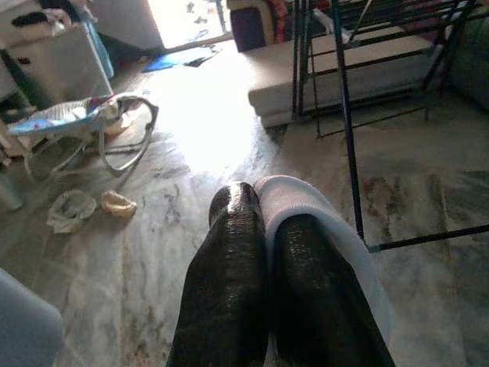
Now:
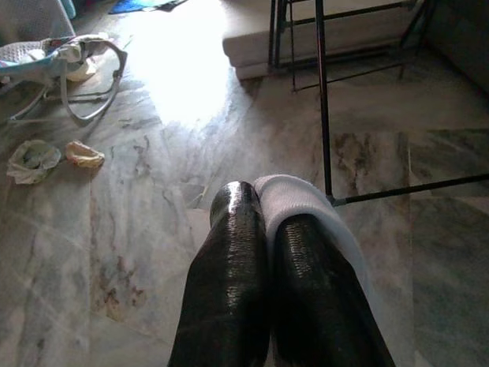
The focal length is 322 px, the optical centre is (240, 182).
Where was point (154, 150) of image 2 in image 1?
[184, 198]
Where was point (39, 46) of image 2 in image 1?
[81, 105]
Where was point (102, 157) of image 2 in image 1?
[135, 206]
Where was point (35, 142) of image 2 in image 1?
[73, 192]
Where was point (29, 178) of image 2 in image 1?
[67, 227]
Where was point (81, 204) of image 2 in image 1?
[114, 252]
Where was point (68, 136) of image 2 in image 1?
[103, 186]
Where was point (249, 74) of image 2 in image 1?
[274, 122]
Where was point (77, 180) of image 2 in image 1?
[111, 228]
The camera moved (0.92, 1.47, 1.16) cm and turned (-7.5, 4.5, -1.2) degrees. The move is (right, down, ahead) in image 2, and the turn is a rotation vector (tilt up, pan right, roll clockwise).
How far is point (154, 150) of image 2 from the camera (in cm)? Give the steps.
Same point in image 1: (184, 198)
Lens distortion: small
With the camera's turn undone = (184, 198) rotated by (7.5, -4.5, 1.2) degrees = (157, 154)
Disparity in y = 154 - 150 = 4 px, too small to triangulate
Estimated depth ≈ 114.4 cm
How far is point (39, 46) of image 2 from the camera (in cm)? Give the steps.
Same point in image 1: (81, 105)
Lens distortion: small
With the camera's turn undone = (81, 105) rotated by (7.5, -4.5, 1.2) degrees = (43, 50)
Disparity in x = 43 - 39 = 4 px, too small to triangulate
Estimated depth ≈ 140.9 cm
